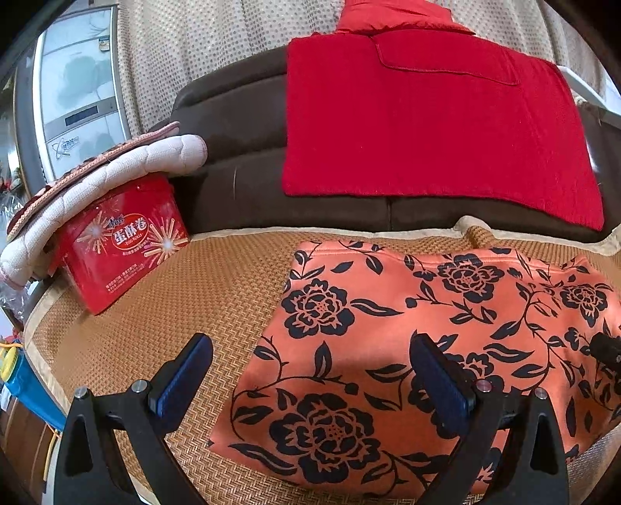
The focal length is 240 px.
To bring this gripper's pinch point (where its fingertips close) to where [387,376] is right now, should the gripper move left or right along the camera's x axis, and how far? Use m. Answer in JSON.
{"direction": "right", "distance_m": 0.062}

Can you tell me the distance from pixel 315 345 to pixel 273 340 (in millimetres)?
40

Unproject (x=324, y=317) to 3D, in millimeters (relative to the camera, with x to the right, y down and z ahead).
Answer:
(12, 48, 227)

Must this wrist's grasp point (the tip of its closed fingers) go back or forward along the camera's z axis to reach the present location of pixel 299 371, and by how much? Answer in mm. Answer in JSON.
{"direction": "forward", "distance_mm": 55}

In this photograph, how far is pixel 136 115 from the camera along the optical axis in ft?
2.555

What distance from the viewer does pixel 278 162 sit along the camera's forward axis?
0.525 meters

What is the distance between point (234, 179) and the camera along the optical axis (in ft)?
1.803

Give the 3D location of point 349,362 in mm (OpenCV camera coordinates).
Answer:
(32, 79, 188)

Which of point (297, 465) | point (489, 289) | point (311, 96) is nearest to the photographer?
point (297, 465)

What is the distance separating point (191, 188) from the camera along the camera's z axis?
22.84 inches

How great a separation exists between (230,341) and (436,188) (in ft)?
1.547

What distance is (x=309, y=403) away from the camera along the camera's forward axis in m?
0.162

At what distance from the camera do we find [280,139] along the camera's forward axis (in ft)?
1.724

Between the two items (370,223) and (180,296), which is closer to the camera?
(180,296)

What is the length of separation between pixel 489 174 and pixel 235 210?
610 mm

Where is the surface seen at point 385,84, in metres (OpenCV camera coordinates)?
(0.172, -0.424, 0.411)

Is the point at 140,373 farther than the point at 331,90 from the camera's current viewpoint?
No

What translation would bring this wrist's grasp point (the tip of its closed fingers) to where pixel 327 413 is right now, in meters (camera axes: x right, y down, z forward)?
(0.012, 0.073, 0.023)

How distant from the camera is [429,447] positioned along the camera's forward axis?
0.113 m

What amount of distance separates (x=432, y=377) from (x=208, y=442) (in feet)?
0.556

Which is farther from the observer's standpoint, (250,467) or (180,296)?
(180,296)

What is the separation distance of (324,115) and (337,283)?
428 mm

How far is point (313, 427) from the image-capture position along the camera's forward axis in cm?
14.5

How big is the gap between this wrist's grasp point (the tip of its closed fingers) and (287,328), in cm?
9.9

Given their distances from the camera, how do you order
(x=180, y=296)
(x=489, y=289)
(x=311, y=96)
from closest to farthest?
1. (x=489, y=289)
2. (x=180, y=296)
3. (x=311, y=96)

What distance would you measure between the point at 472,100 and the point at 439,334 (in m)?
0.540

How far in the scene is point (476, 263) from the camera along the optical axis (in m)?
0.238
